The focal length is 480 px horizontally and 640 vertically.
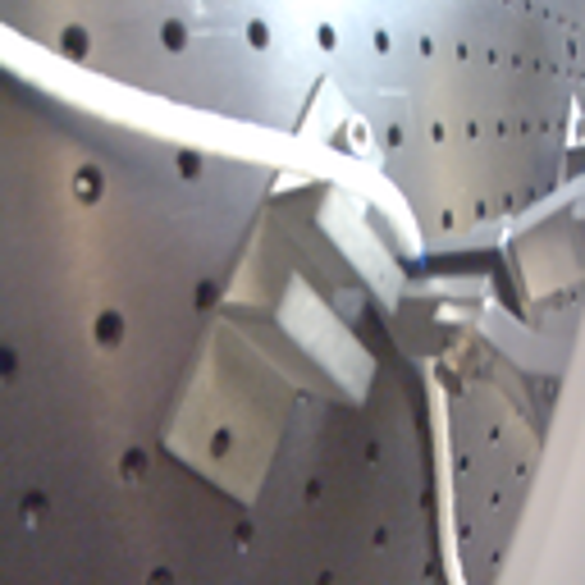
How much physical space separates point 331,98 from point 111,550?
0.10 meters

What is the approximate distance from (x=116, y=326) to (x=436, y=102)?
12.0cm

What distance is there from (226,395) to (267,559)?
3.7 centimetres

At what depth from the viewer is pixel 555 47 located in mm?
228

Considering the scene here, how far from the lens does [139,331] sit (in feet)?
0.32

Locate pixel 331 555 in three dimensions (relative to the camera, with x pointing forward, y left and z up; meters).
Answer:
(0.132, -0.010, -0.057)

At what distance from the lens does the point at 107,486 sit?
0.09 m

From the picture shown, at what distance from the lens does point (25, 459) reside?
84 mm

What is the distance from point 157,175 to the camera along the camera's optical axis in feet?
0.33

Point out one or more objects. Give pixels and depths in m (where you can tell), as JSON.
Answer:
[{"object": "cable", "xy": [162, 116]}, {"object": "angular grey bracket", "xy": [285, 322], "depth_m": 0.090}]

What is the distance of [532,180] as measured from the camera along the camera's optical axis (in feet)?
0.67

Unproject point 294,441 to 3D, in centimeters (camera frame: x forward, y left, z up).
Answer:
(12.4, 0.1, -2.8)

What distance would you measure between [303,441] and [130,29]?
0.288ft

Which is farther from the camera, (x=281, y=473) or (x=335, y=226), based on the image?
(x=281, y=473)

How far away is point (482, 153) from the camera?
0.18 meters

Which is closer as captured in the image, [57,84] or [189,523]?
[57,84]

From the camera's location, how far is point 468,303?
0.11 metres
